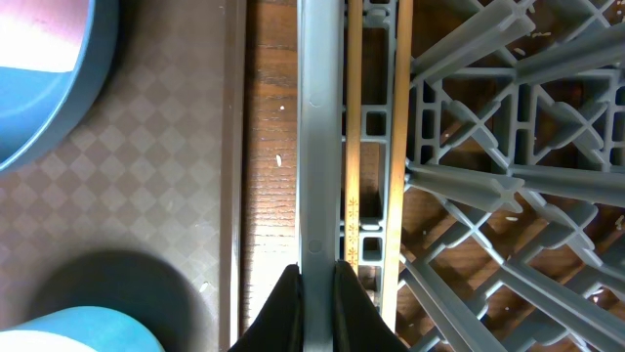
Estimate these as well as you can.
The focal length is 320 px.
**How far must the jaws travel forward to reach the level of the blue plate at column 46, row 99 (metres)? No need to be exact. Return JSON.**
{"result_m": 0.11}

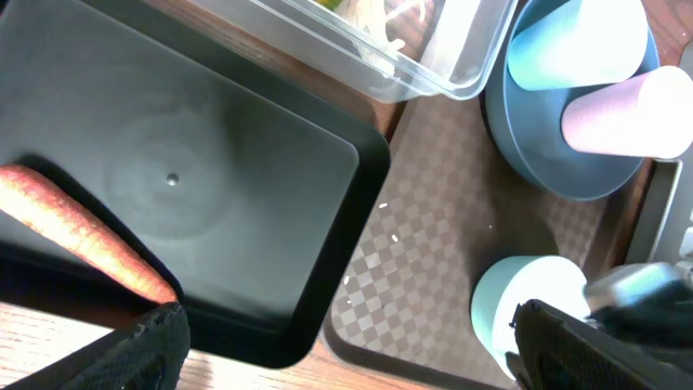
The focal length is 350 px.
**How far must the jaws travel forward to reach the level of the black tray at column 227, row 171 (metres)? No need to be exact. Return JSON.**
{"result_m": 0.17}

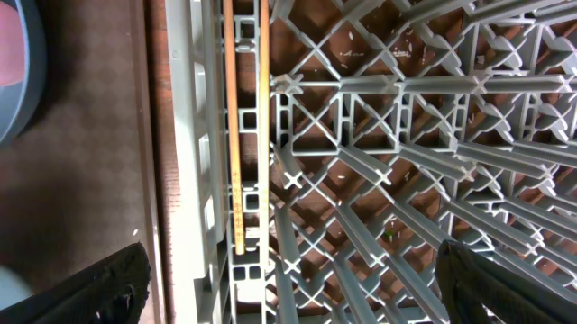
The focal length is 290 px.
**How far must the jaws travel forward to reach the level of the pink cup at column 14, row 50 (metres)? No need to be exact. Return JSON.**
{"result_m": 0.15}

